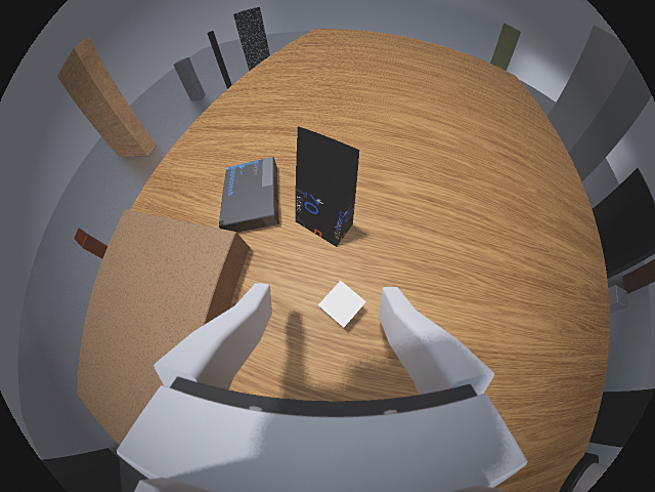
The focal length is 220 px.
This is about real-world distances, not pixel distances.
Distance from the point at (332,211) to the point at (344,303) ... 7 cm
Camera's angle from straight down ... 24 degrees
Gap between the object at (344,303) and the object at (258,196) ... 8 cm
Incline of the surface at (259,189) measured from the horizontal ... 0 degrees
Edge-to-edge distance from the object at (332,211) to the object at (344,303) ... 4 cm
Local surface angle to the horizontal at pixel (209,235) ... 0 degrees
